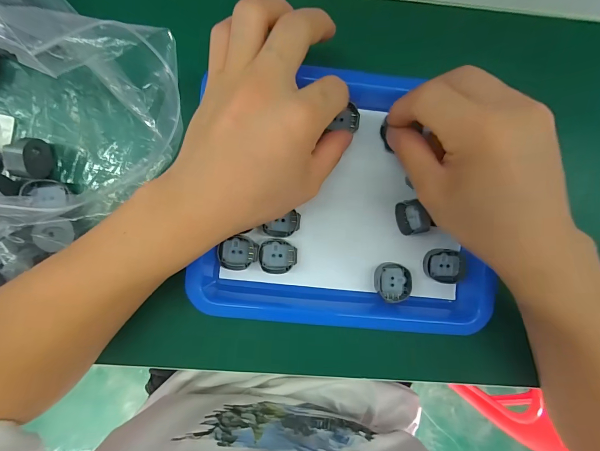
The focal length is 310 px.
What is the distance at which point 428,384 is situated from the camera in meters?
1.015

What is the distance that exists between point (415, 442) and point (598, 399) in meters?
0.147

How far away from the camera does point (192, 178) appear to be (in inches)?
6.37

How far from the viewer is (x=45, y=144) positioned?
21.9 cm

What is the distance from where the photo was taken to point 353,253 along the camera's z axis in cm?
24.1

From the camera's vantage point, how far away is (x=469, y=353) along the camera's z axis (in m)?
0.253

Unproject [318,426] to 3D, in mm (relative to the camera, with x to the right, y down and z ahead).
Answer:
(17, 189, 291)

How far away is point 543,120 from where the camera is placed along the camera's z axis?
0.490 feet

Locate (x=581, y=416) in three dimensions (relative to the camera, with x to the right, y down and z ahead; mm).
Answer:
(198, 134, 218)

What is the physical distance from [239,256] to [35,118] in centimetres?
17.7

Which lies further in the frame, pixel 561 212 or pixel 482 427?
pixel 482 427

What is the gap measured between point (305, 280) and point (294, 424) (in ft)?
0.503

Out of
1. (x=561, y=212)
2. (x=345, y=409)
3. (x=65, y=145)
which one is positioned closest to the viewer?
(x=561, y=212)

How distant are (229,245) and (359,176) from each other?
0.361 feet

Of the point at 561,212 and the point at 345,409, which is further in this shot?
the point at 345,409

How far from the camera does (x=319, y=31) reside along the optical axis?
177mm

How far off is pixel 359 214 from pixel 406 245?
43 millimetres

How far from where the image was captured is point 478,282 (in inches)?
8.79

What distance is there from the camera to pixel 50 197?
0.218 meters

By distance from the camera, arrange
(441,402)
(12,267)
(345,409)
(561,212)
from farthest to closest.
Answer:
(441,402) → (345,409) → (12,267) → (561,212)

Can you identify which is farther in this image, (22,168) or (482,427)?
(482,427)

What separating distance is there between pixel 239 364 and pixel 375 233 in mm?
187

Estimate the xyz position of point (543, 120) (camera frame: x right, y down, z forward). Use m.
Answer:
(0.117, -0.050, 0.149)
